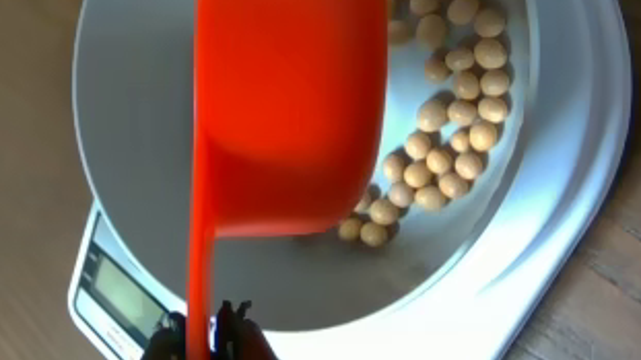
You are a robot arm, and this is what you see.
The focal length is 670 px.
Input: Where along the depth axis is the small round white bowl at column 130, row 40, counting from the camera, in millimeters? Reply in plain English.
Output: From where the picture was taken, the small round white bowl at column 130, row 40 is about 183 mm away.
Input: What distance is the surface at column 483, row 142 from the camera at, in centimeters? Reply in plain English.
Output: The surface at column 483, row 142 has a depth from the camera of 16.3 cm.
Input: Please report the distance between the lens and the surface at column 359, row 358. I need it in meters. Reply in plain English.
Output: Seen from the camera, the surface at column 359, row 358 lies at a depth of 0.211 m.
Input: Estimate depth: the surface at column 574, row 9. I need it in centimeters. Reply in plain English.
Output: The surface at column 574, row 9 appears at a camera distance of 16.3 cm.
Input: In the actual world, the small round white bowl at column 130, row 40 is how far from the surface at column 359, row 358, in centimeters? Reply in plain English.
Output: The small round white bowl at column 130, row 40 and the surface at column 359, row 358 sit about 11.7 cm from each other.
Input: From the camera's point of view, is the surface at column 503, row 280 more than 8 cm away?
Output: Yes
